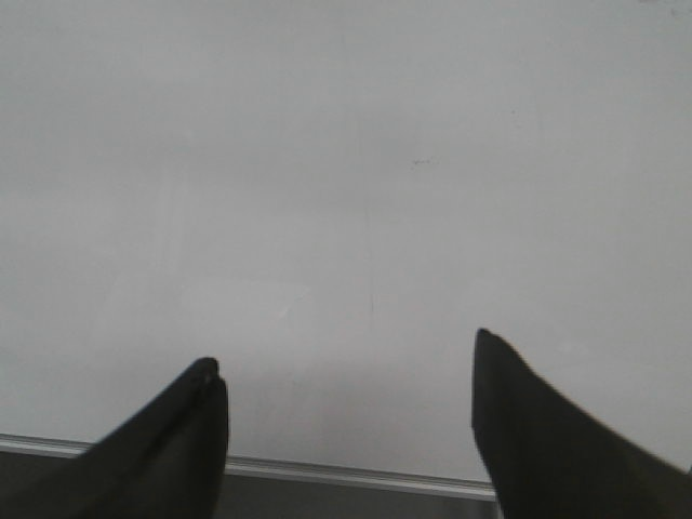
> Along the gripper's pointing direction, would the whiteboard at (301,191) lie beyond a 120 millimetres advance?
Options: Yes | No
Yes
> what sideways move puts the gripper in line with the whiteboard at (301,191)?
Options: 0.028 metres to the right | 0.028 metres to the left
0.028 metres to the left
